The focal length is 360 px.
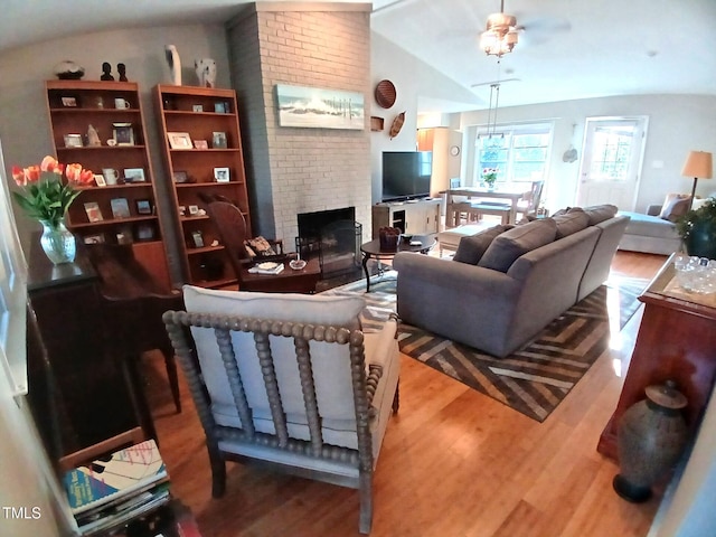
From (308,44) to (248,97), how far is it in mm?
860

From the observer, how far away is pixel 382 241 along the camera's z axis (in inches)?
141

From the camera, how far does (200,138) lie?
3.91 metres

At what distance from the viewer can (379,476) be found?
65.2 inches

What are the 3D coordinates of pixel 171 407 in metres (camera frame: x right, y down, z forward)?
(-1.10, 0.82, 2.14)

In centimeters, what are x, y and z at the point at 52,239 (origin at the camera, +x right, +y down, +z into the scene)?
(-130, -12, 154)

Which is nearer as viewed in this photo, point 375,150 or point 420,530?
point 420,530

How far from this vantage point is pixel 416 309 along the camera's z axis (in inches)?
115

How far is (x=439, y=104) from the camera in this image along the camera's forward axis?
279 inches

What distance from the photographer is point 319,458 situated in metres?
1.37

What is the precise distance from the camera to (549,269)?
8.12 feet

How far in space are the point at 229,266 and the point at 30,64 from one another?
94.9 inches

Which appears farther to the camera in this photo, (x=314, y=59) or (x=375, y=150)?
(x=375, y=150)

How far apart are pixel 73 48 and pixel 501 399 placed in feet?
14.6

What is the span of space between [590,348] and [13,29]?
4.73 metres

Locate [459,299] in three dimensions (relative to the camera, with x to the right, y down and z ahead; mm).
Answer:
(720, 219, 2584)

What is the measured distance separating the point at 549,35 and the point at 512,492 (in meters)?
5.17

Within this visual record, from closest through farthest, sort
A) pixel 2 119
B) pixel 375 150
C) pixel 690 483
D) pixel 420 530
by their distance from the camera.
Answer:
pixel 690 483, pixel 420 530, pixel 2 119, pixel 375 150

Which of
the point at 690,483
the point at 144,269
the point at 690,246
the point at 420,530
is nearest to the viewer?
the point at 690,483

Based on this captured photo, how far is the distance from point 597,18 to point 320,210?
149 inches

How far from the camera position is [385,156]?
543 cm

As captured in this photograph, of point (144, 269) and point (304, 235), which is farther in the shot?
point (304, 235)

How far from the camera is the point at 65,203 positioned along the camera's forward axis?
152 cm
